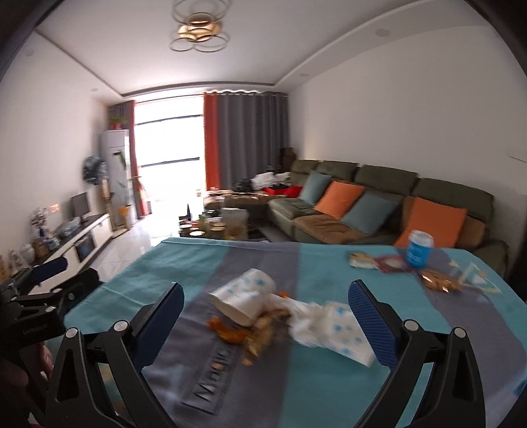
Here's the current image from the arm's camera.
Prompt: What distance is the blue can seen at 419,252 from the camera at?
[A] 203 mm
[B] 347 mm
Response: B

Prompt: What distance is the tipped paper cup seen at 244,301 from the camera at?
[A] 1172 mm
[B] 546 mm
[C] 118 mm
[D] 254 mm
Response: D

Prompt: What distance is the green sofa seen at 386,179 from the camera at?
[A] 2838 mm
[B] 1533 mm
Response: B

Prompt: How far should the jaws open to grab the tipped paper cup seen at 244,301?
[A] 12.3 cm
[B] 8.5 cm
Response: B

